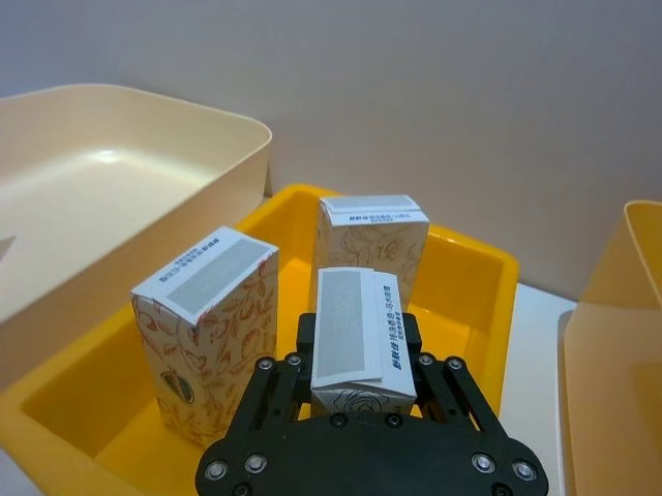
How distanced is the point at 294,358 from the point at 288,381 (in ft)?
0.033

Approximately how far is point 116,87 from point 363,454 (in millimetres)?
473

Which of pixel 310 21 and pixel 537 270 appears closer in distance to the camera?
pixel 310 21

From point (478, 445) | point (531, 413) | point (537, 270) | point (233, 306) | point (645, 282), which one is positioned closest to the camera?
point (478, 445)

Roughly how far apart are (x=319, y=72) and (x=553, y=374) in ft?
1.014

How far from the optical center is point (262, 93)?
1.293ft

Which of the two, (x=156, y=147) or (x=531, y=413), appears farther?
(x=156, y=147)

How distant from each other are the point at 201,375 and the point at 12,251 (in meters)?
0.266

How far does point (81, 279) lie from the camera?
8.04 inches

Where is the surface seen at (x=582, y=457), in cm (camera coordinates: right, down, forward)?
(13.6, 11.4, 21.9)

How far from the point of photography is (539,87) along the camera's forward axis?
0.978 feet

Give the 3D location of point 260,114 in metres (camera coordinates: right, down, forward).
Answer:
(-0.073, -0.134, 0.407)

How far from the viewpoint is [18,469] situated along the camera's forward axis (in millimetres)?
198

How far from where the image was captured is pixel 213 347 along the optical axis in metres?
0.172

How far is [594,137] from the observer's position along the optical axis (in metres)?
0.300

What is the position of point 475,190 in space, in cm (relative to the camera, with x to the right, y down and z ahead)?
(12.5, -5.0, 35.7)

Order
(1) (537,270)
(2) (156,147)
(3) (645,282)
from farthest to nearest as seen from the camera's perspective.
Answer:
(2) (156,147)
(1) (537,270)
(3) (645,282)

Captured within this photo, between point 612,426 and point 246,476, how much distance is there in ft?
0.600

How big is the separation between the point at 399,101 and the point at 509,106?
0.087 m

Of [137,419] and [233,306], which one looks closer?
[233,306]

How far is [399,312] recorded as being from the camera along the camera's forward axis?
0.160m

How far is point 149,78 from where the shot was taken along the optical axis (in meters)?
0.442

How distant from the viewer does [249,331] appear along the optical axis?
0.198m
